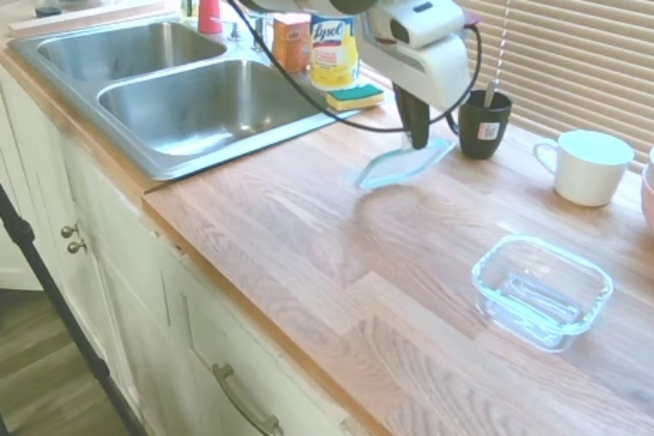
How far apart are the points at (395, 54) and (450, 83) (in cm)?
9.6
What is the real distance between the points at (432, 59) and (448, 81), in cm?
3.0
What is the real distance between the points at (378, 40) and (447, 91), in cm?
10.7
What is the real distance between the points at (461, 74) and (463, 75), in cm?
0.3
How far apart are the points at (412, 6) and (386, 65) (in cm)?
11.0
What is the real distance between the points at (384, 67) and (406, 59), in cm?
6.2
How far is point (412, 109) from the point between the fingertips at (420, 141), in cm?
6.4
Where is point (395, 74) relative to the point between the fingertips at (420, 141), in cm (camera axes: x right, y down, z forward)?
-4.3, -8.0, -6.5
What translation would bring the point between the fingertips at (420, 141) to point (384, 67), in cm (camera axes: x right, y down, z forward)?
-5.4, -9.2, -4.3
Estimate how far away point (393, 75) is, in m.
0.672
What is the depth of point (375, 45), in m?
0.686
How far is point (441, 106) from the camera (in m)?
0.594
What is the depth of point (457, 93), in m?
0.587
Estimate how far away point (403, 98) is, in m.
0.693
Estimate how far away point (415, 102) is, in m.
0.671
